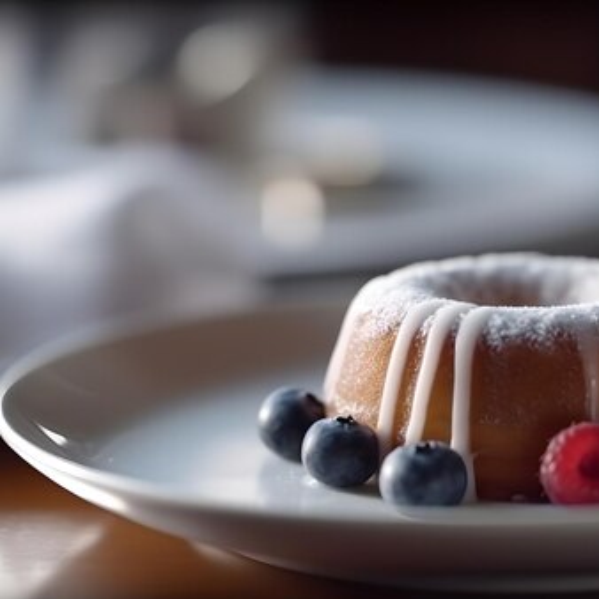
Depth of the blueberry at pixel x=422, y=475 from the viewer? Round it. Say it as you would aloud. twenty inches
